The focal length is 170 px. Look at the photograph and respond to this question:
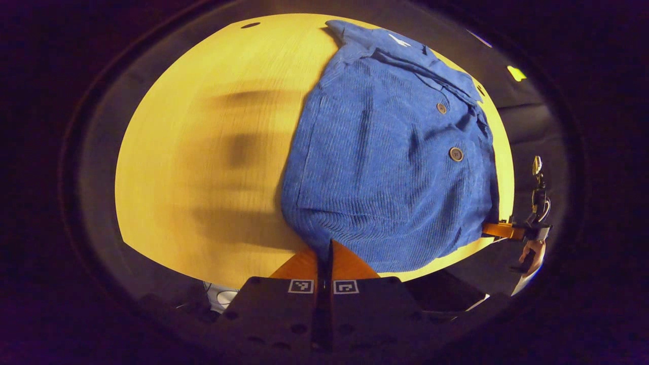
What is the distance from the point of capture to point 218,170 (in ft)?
0.485

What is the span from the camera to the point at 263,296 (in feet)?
0.196

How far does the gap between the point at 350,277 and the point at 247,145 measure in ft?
0.529

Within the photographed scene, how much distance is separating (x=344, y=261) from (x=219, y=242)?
0.141 meters

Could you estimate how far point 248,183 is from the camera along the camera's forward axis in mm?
150

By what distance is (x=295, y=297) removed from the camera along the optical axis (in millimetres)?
62

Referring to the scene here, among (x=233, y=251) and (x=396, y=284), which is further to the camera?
(x=233, y=251)

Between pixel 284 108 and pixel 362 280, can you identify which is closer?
pixel 362 280

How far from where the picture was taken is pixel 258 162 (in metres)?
0.151

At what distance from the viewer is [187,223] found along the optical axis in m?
0.143

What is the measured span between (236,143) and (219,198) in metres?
0.070

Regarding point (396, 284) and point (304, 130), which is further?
point (304, 130)

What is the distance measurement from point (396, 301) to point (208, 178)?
7.95 inches

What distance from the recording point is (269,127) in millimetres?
152

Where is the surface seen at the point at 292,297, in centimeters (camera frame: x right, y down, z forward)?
(-1.6, 6.2, 6.2)

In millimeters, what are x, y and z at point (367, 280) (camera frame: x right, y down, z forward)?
(24, 60, 76)

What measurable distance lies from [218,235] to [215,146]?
0.374ft

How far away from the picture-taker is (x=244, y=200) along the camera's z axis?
150 mm

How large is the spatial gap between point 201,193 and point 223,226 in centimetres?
5.0

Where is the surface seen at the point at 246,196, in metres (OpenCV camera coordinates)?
(-0.078, 0.011, 0.150)

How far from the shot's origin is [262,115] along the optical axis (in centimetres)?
15.2
